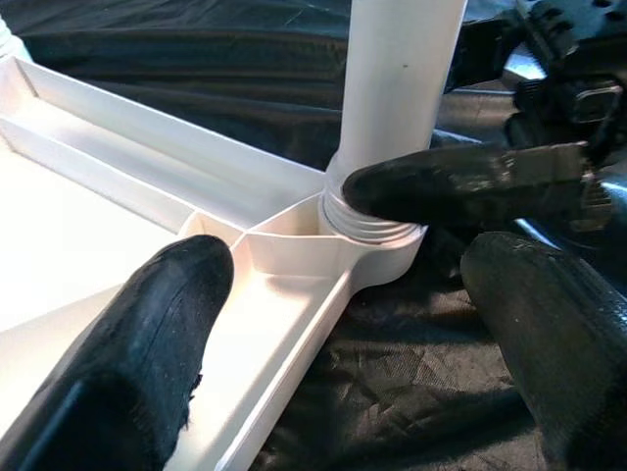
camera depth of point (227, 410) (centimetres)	13.1
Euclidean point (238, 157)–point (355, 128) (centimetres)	9.0
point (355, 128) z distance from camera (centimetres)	12.5
